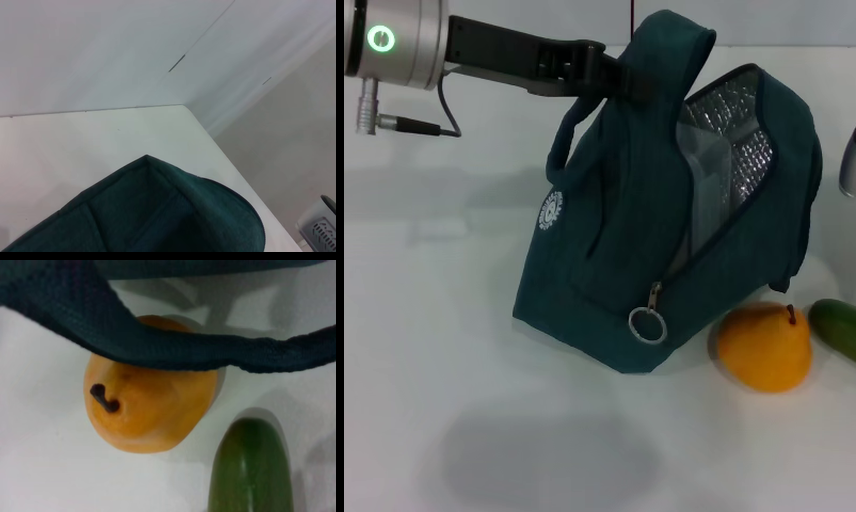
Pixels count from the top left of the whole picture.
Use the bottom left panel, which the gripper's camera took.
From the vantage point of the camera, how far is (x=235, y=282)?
0.189 m

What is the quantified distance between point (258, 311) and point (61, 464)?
0.550 ft

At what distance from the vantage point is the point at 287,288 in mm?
185

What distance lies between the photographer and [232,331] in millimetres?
192

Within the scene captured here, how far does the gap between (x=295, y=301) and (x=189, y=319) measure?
62mm

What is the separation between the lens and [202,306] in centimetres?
19.4

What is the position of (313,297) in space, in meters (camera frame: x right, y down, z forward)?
(0.081, -0.051, 0.183)

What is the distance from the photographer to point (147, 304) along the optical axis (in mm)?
199

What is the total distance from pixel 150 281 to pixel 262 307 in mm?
70

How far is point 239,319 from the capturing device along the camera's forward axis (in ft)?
0.626

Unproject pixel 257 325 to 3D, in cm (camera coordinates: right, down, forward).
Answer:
(5.1, -3.7, 18.9)

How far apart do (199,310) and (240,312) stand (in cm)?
2.4

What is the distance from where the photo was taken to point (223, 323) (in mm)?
193

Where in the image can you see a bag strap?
[157,338]

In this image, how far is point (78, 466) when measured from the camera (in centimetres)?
22.4
